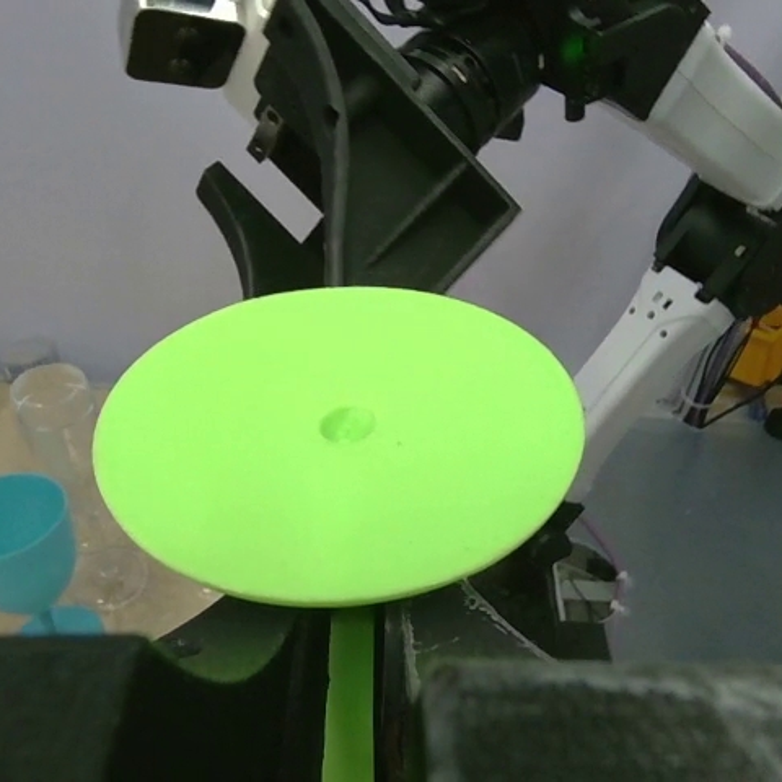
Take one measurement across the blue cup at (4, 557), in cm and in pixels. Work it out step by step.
True size ≈ 9.7 cm
Endpoints: (4, 476), (4, 611)
Size in the image = 611 − 476 = 135 px
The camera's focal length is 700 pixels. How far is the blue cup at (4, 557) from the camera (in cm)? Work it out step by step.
Distance = focal length × true size / size in the image = 700 × 9.7 / 135 = 50.3 cm
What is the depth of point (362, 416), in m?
0.111
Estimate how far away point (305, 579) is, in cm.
8.8
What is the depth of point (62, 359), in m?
0.895
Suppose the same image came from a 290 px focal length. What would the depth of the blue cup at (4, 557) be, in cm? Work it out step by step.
Distance = focal length × true size / size in the image = 290 × 9.7 / 135 = 20.8 cm
